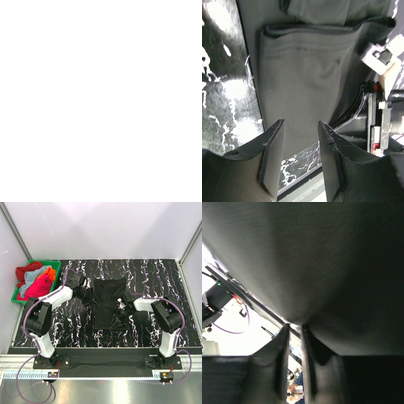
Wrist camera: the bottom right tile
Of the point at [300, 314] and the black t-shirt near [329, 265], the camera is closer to the black t-shirt near [329, 265].
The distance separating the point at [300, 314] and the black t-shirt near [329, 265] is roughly 6.6 cm.
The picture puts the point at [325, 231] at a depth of 6.2 cm.
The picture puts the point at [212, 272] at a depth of 45.7 cm.
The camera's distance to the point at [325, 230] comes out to 6.2 cm.
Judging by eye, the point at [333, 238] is 6.3 cm from the camera.
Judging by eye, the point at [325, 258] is 7.3 cm from the camera.
